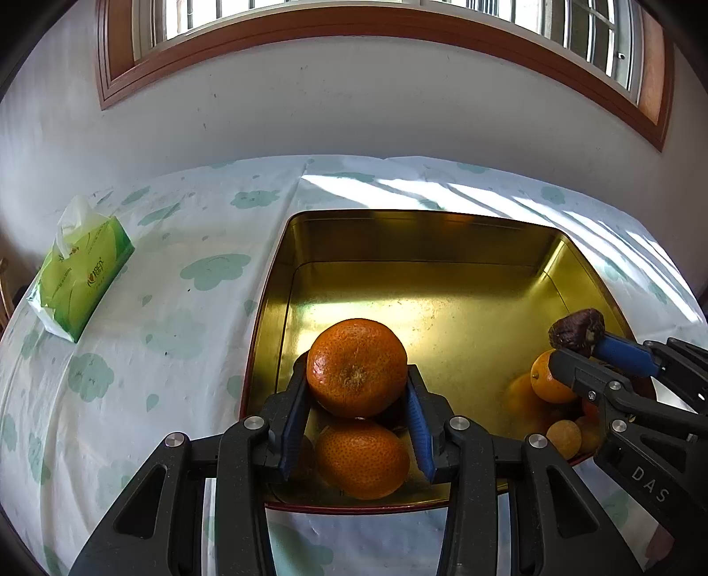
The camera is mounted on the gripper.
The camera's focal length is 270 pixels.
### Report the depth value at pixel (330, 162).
362mm

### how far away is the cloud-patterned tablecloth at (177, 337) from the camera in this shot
168mm

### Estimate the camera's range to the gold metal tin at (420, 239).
203mm

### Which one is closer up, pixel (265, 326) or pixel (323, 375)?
Pixel (323, 375)

